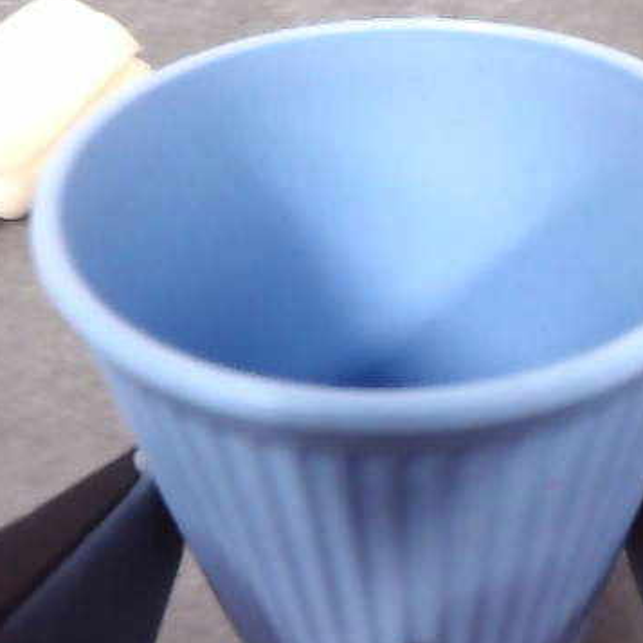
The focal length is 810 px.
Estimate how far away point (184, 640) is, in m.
0.18
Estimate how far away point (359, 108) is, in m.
0.12
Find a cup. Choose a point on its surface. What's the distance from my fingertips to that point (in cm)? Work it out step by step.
Where the fingertips would meet: pixel (406, 442), depth ≈ 13.4 cm
Cup: pixel (393, 308), depth ≈ 13.8 cm
Forward = object depth − fingertip depth = 13.8 − 13.4 = 0.4 cm
Right of the fingertips ≈ -0.2 cm
Down from the fingertips ≈ -2.2 cm
Straight-line distance = √(forward² + right² + down²) = √(0.4² + (-0.2)² + (-2.2)²) = 2.2 cm
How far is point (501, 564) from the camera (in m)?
0.08
